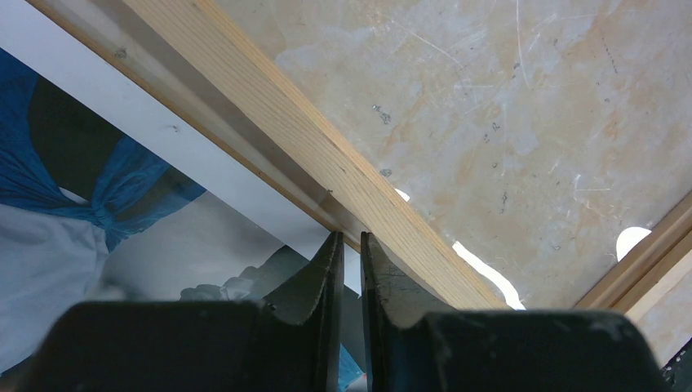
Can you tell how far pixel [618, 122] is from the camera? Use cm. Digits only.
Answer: 18.9
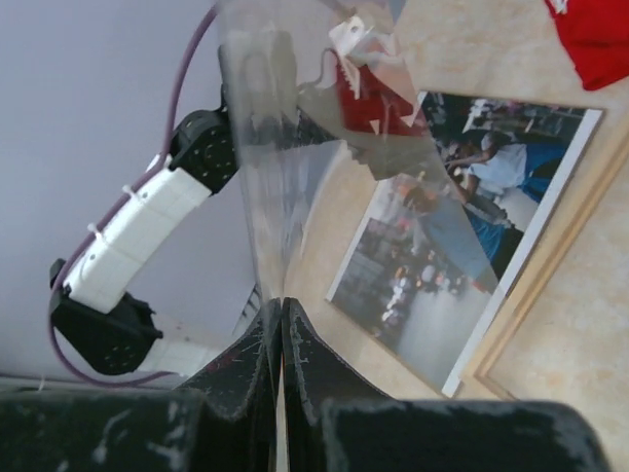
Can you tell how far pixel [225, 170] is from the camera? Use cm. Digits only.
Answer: 45.5
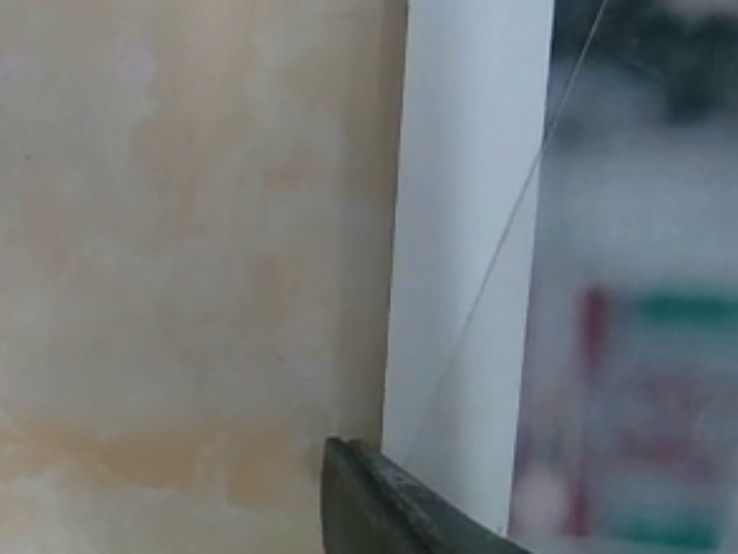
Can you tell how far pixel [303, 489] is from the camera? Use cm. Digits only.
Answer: 15.5
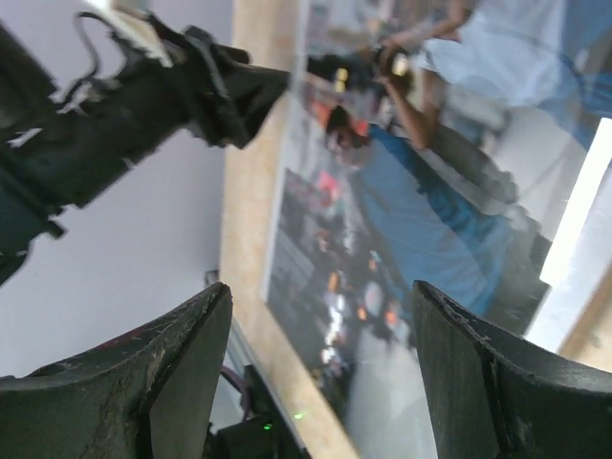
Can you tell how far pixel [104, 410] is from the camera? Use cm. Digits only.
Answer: 6.6
